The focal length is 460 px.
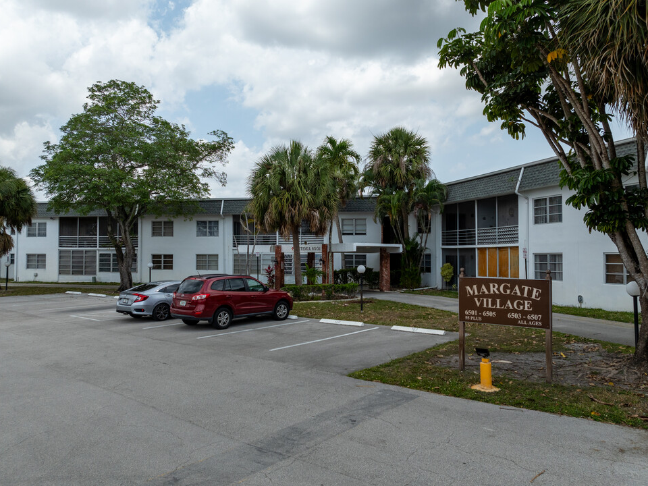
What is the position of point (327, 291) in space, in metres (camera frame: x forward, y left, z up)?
(21.30, -0.18, -2.23)

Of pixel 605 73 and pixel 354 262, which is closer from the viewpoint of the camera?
pixel 605 73

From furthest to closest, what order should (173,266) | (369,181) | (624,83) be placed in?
(173,266)
(369,181)
(624,83)

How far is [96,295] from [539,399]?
2491 centimetres

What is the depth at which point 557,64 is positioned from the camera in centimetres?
855

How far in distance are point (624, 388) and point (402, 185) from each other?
1907cm

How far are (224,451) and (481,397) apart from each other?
3.92 metres

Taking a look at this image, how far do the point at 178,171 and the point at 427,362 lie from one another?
23.3m

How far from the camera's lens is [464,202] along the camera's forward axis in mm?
26048

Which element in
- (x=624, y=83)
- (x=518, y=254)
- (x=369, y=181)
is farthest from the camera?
(x=369, y=181)

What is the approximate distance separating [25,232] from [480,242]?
34.0 meters

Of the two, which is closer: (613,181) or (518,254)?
(613,181)

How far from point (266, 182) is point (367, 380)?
13.5 metres

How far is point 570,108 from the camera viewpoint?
955 cm

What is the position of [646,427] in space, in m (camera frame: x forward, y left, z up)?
(5.61, -4.02, -2.30)

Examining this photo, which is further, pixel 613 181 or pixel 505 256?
pixel 505 256

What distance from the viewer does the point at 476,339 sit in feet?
37.5

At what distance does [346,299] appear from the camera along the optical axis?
21273 mm

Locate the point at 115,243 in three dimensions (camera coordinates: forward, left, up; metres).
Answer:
(28.96, 12.91, -0.02)

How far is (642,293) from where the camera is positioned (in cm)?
817

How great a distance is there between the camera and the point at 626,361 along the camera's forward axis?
8.33 m

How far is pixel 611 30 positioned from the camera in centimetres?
649

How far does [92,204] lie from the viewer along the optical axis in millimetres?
27030
